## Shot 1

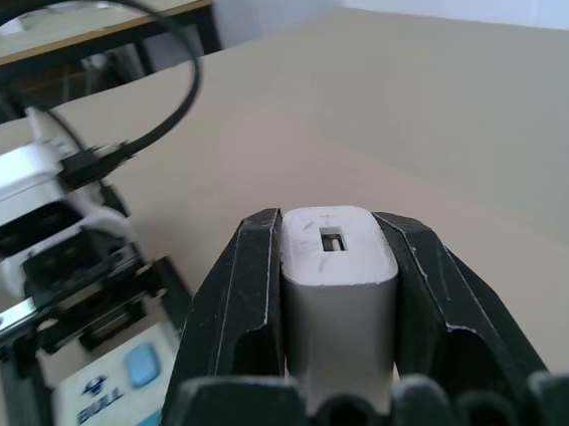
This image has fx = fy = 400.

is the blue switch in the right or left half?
left

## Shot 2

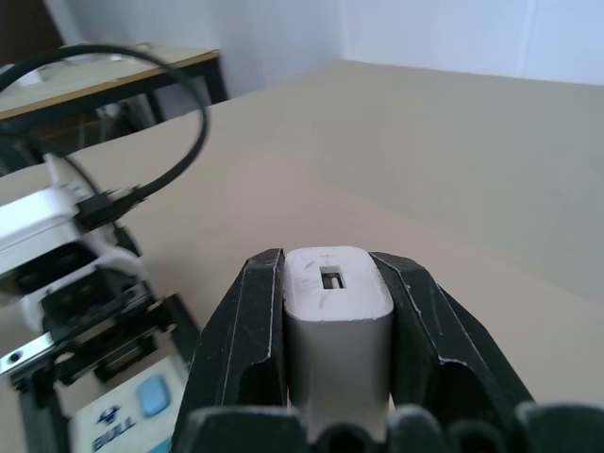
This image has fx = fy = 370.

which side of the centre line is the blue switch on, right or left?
left

